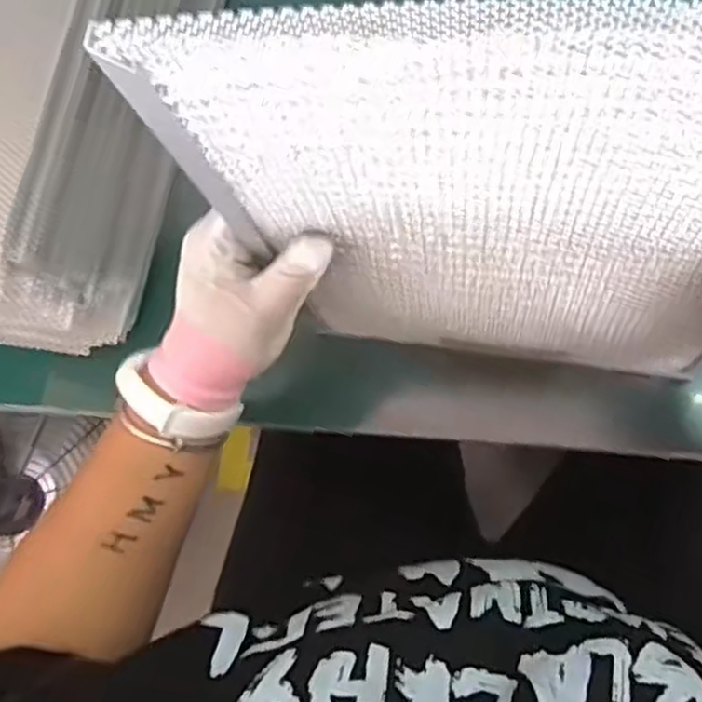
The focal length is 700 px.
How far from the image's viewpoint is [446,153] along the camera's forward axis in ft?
0.85

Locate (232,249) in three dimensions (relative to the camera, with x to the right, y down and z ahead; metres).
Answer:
(-0.058, -0.052, 0.362)

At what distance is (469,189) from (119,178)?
309mm

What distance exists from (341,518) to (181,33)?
0.60 metres

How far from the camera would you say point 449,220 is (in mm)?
322

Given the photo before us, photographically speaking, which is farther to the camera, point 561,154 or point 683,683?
point 683,683

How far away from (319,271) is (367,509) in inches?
17.47

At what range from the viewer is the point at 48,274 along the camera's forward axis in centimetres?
44.9

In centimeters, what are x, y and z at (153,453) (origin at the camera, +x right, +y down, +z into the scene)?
(-10.5, 5.4, 41.3)

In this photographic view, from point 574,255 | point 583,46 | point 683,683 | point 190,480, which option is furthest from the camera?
point 190,480

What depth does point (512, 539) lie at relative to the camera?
702 mm

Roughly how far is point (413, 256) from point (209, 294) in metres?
0.11

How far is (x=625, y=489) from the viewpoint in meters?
0.66

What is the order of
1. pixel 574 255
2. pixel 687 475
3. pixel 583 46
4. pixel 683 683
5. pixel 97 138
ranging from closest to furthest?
pixel 583 46 → pixel 683 683 → pixel 574 255 → pixel 97 138 → pixel 687 475

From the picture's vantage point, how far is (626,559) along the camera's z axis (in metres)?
0.65

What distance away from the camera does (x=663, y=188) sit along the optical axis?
264 millimetres

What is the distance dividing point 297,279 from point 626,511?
451 mm

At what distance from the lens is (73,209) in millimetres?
459

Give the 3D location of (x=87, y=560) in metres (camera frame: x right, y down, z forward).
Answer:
(-0.137, 0.108, 0.413)

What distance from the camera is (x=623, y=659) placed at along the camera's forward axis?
301 mm

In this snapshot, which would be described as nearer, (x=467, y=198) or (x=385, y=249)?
(x=467, y=198)

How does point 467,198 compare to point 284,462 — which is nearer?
point 467,198

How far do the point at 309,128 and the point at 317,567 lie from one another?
0.57 metres
